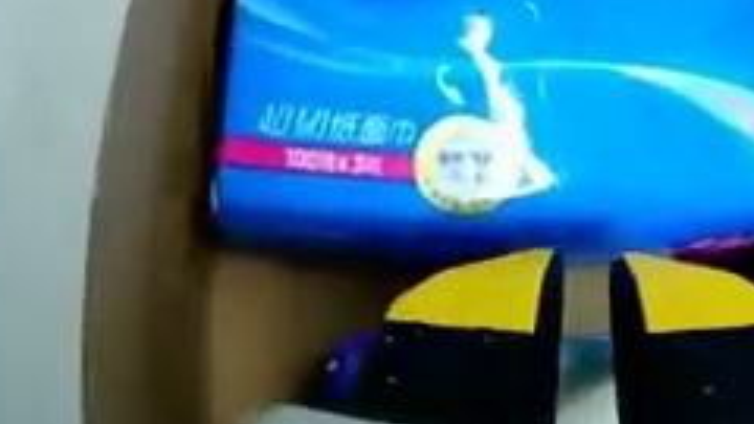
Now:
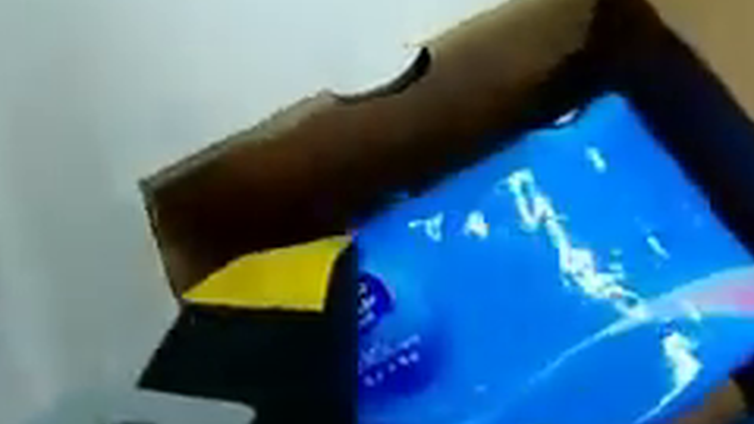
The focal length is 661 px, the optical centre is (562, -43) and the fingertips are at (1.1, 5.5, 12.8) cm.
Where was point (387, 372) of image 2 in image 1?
out of view
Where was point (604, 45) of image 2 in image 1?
out of view
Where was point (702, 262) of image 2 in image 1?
out of view
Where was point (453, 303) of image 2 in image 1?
out of view
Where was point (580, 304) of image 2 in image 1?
[617, 27]
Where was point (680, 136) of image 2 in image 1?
out of view
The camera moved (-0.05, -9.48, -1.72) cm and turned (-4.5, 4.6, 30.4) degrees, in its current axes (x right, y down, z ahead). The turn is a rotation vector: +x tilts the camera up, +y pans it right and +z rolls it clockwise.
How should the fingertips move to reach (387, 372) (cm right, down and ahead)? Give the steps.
Same point in image 1: out of view, so can't triangulate
Depth ≈ 14.4 cm
Right of the camera ≈ -4.6 cm
Down from the camera ≈ 10.9 cm
From the fingertips = (right, down, depth) − fingertips = (-4.6, 10.9, 14.4) − (1.1, 5.5, 12.8) = (-5.7, 5.4, 1.6) cm
Would the fingertips close on that exact spot? no
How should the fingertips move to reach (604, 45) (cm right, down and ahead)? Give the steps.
Same point in image 1: out of view, so can't triangulate
Depth ≈ 22.0 cm
Right of the camera = (x − centre x) × depth ÷ focal length = (604 − 562) × 22.0 ÷ 661 = 1.4 cm
Down from the camera = (y − centre y) × depth ÷ focal length = (45 − (-43)) × 22.0 ÷ 661 = 2.9 cm
From the fingertips = (right, down, depth) − fingertips = (1.4, 2.9, 22.0) − (1.1, 5.5, 12.8) = (0.3, -2.6, 9.2) cm
Would the fingertips close on that exact spot? no
